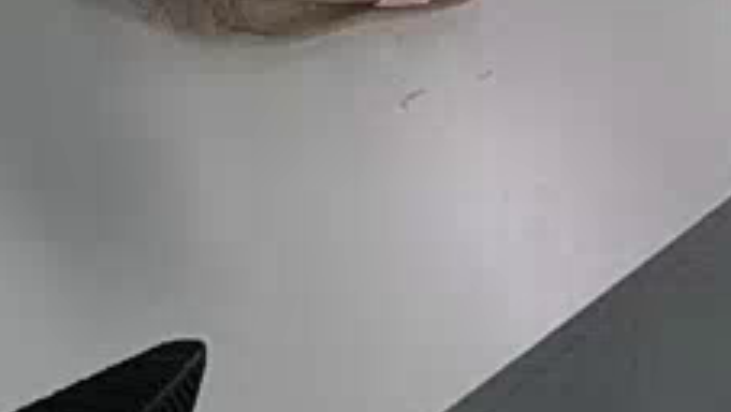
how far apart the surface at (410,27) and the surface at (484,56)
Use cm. 4.5 centimeters
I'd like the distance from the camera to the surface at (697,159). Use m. 0.423 meters
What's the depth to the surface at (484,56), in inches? 13.8 inches
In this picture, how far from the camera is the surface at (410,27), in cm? 33.2 centimeters
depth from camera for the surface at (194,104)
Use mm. 283 millimeters
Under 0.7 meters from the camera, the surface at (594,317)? No
